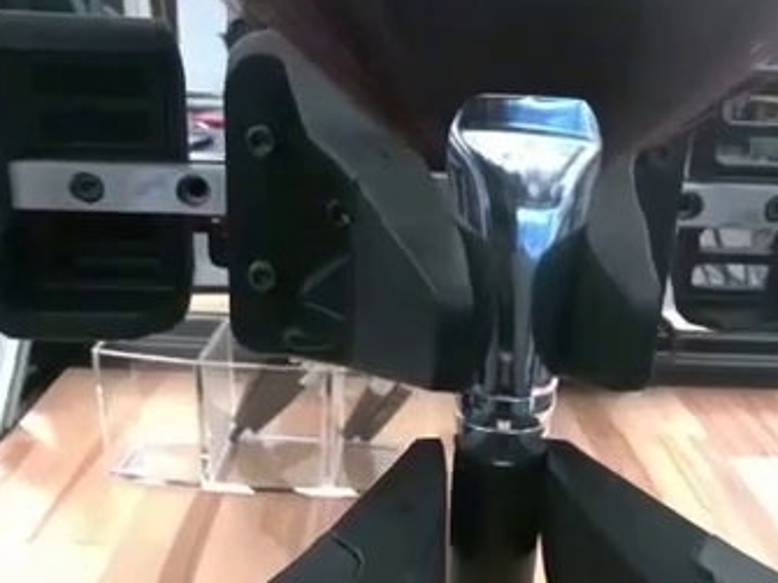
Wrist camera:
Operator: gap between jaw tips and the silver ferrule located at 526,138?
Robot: Approx. 46 millimetres
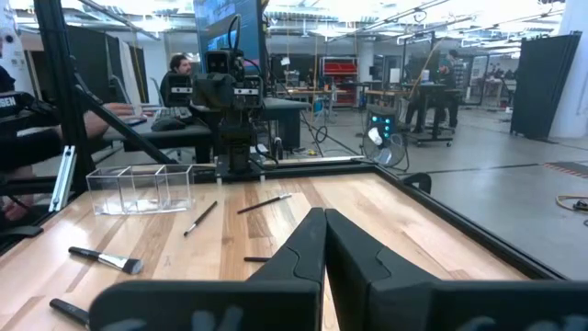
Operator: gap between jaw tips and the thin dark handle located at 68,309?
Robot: Approx. 361 millimetres
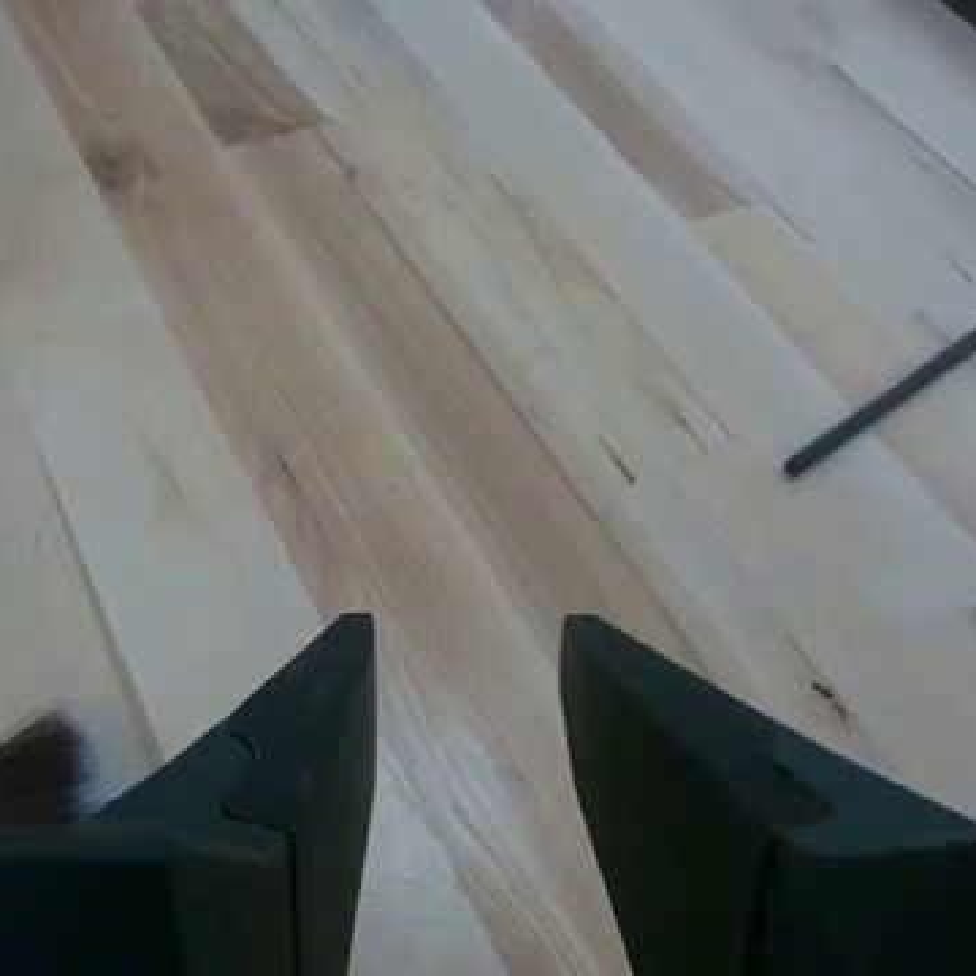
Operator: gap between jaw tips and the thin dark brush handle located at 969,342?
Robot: Approx. 258 millimetres
